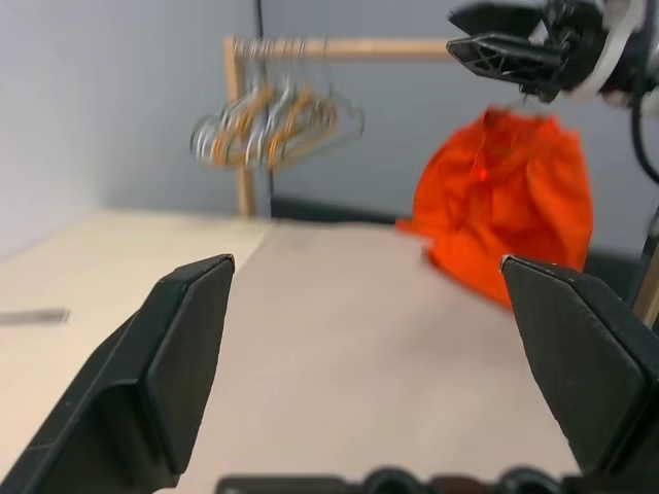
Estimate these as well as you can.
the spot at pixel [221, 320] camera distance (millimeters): 94
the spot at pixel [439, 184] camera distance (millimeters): 715
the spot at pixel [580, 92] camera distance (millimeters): 321
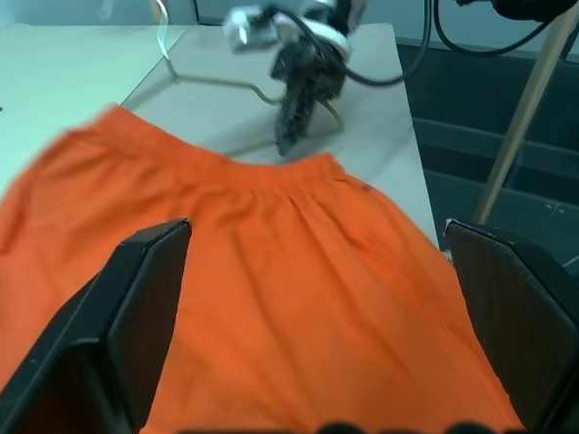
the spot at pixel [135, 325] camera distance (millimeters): 67
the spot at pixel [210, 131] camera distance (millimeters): 462
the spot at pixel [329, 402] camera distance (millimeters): 229
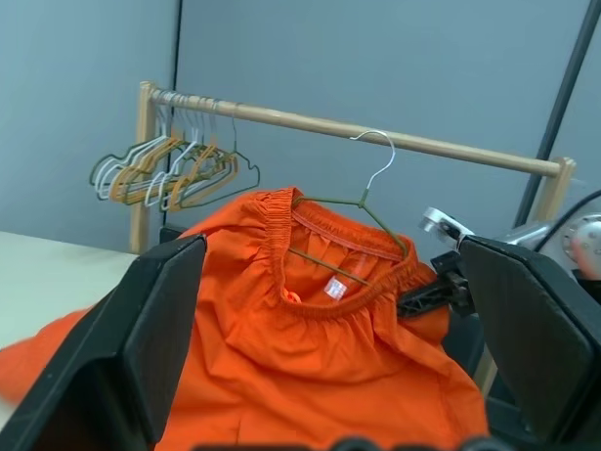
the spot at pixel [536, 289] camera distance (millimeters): 74
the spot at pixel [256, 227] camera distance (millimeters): 383
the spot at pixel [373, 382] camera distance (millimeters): 382
